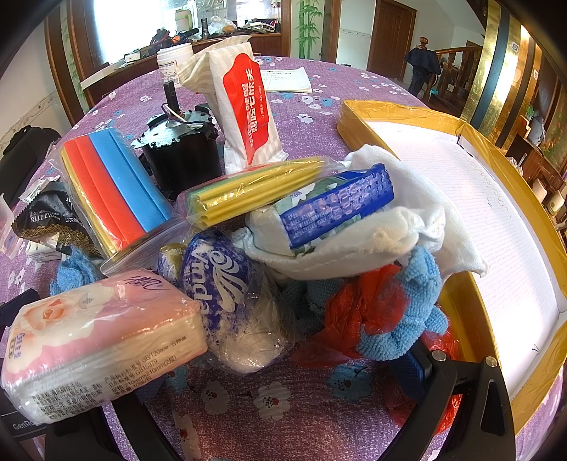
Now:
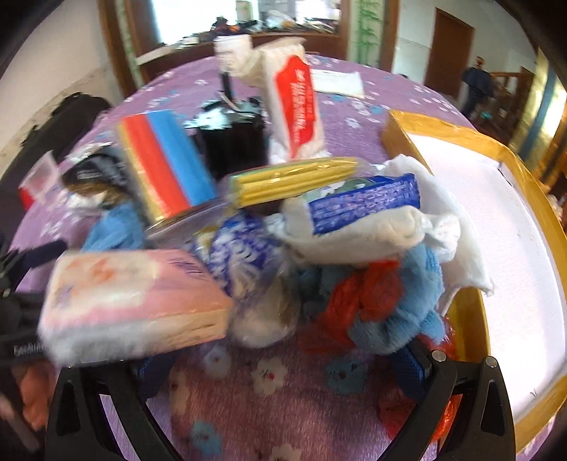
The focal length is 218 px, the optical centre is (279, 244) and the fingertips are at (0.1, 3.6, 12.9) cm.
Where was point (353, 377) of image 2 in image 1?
[358, 382]
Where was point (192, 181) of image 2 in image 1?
[144, 204]
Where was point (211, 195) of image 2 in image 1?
[166, 216]
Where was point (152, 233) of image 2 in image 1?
[108, 267]
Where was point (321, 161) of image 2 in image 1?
[284, 164]
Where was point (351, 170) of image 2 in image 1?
[317, 170]
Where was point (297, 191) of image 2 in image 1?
[264, 201]
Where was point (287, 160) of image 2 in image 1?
[244, 168]
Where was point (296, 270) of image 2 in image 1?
[276, 286]
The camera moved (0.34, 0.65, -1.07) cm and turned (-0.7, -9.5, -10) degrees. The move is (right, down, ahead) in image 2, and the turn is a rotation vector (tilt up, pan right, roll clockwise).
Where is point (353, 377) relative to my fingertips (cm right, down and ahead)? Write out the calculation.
In image 1: (358, 382)
Lens distortion: too large to triangulate
Depth ≈ 9.5 cm
Right of the camera ≈ 3.9 cm
Down from the camera ≈ 7.0 cm
Offset = (right, down, depth) - fingertips = (3.9, 7.0, 9.5) - (0.1, 3.6, 12.9) = (3.8, 3.4, -3.4) cm
Between the fingers? no
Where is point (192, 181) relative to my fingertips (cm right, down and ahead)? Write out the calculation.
In image 1: (144, 204)
Lens distortion: too large to triangulate
Depth ≈ 12.5 cm
Right of the camera ≈ -5.5 cm
Down from the camera ≈ -4.0 cm
Offset = (right, down, depth) - fingertips = (-5.5, -4.0, 12.5) - (0.1, 3.6, 12.9) = (-5.6, -7.6, -0.4) cm
Between the fingers? no
